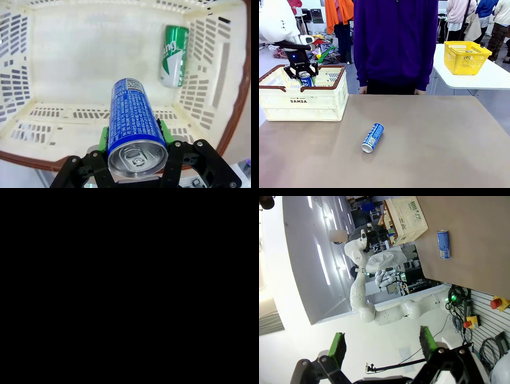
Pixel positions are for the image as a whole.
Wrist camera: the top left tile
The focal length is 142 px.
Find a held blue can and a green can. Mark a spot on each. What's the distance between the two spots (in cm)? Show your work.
Held blue can: at (133, 125), depth ≈ 11.4 cm
Green can: at (173, 56), depth ≈ 26.7 cm
Gap across the image ≈ 13.8 cm
Depth gap = 26.7 − 11.4 = 15.3 cm
Straight-line distance = √(gap across the image² + depth gap²) = √(13.8² + 15.3²) = 20.6 cm
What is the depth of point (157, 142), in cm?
10.0
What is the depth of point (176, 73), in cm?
27.6
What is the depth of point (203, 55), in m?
0.228
